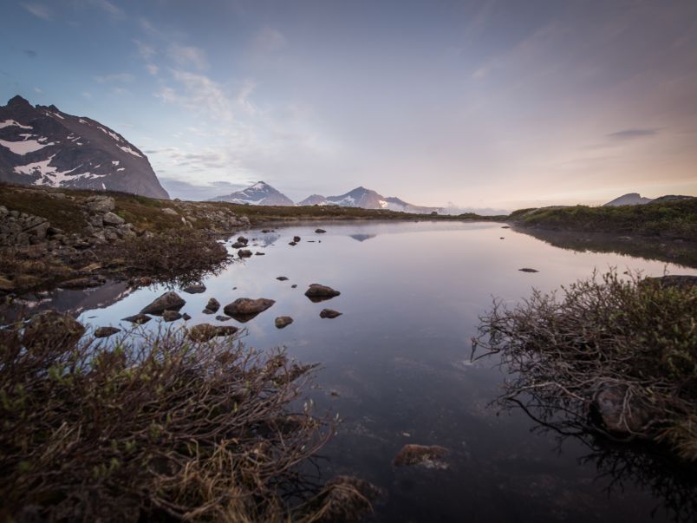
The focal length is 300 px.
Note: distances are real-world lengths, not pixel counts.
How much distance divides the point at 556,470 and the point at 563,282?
14.3 metres

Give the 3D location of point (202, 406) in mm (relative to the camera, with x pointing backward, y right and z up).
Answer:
(-5157, -2383, -2395)

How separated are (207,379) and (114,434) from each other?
170 centimetres

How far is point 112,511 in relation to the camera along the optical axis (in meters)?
3.49

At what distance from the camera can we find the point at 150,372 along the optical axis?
17.2ft

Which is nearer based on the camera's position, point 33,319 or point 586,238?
point 33,319

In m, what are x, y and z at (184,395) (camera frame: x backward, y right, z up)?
(-5.76, -2.98, -2.47)

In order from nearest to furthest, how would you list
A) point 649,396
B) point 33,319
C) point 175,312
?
point 649,396
point 33,319
point 175,312

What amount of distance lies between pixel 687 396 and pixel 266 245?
35370mm

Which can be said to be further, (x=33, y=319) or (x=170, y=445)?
(x=33, y=319)

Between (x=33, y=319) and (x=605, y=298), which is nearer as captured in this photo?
(x=33, y=319)

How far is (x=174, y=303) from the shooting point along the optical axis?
44.7 feet

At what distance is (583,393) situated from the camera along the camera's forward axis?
21.6 feet

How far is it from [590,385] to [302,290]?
1299 centimetres

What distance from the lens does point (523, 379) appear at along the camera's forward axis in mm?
7524

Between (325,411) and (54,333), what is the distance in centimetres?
553

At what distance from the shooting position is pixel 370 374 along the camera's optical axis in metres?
8.37

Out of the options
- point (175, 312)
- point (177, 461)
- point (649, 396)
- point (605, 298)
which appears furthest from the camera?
point (175, 312)

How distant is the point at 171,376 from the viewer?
5286mm

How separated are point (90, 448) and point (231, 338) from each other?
2770 mm

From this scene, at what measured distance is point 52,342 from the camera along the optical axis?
613 centimetres

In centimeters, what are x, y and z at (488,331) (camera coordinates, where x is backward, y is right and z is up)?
(-993, 477, -239)

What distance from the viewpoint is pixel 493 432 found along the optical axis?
606 centimetres
